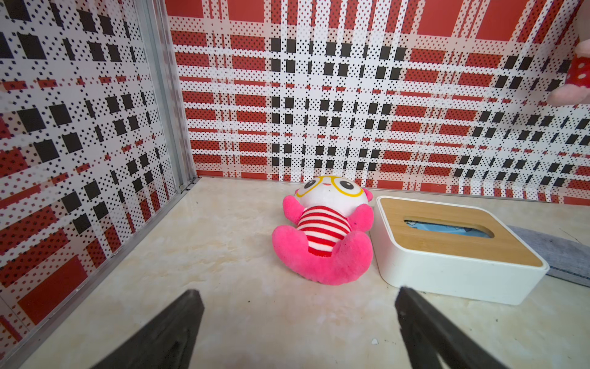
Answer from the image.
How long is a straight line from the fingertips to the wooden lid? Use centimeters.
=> 24.3
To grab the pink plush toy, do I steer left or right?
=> right
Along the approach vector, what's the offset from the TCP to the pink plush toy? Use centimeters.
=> 13.5
